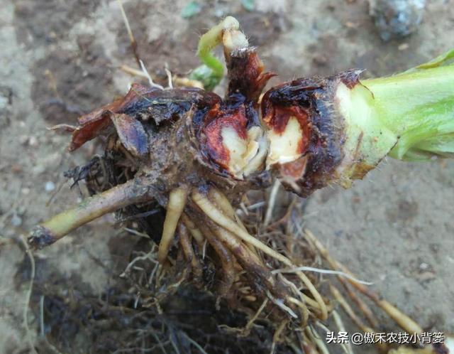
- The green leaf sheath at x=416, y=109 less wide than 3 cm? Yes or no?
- Yes
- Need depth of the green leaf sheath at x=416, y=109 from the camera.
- Approx. 13.3 cm
